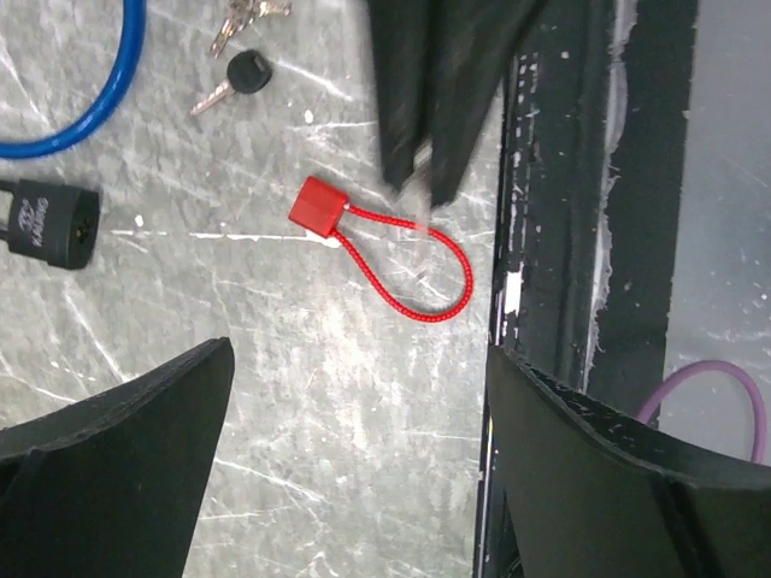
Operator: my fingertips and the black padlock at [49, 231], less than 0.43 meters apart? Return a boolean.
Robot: True
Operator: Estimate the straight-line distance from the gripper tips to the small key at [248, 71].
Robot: 27.7 centimeters
